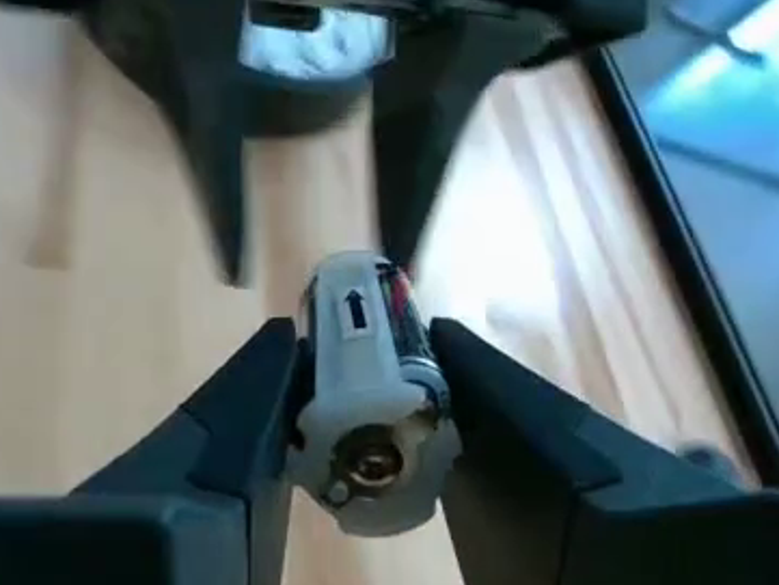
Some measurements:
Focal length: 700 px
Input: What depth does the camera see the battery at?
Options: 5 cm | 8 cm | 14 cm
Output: 8 cm
